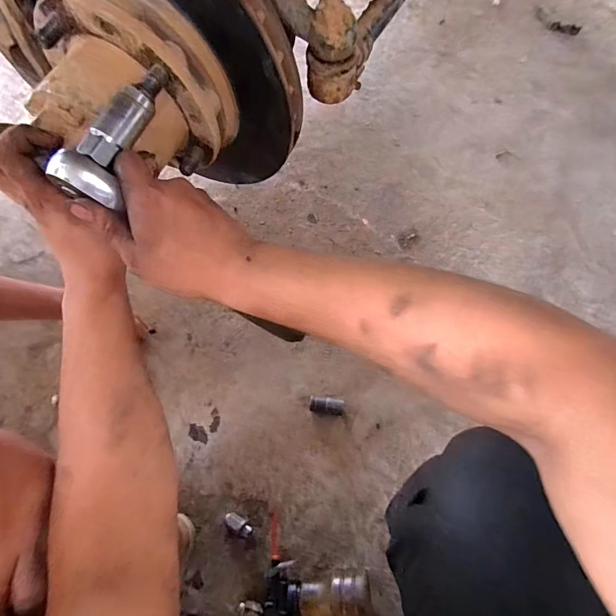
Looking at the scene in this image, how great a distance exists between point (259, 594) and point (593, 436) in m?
0.597

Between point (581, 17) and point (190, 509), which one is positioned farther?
point (581, 17)

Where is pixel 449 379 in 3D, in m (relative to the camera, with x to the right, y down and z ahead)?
(0.081, 0.041, 0.222)

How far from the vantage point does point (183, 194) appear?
273 mm

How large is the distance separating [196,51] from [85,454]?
32.5 centimetres

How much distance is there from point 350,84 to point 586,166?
32.93 inches

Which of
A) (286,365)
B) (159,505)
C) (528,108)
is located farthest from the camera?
(528,108)

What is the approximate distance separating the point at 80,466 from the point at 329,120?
3.052 feet

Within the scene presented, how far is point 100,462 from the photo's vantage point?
0.288 m

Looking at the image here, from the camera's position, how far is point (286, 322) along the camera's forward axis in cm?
26.2

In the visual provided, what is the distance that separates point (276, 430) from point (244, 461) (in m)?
0.074

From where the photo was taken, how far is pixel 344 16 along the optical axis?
30.4 centimetres

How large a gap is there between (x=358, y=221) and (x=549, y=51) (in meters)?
0.853

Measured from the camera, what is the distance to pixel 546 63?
1.108 metres

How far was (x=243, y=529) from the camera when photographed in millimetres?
612

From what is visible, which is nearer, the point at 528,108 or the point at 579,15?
the point at 528,108

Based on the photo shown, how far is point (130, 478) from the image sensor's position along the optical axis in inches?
11.51

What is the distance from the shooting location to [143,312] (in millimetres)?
780

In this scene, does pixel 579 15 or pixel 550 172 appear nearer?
pixel 550 172

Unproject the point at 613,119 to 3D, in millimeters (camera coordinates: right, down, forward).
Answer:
(802, -494, 1010)

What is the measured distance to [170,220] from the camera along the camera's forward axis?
0.261m

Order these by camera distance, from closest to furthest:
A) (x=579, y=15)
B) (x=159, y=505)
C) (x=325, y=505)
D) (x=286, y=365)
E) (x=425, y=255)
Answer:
(x=159, y=505), (x=325, y=505), (x=286, y=365), (x=425, y=255), (x=579, y=15)

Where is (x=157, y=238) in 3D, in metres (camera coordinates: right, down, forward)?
(-0.101, -0.047, 0.259)
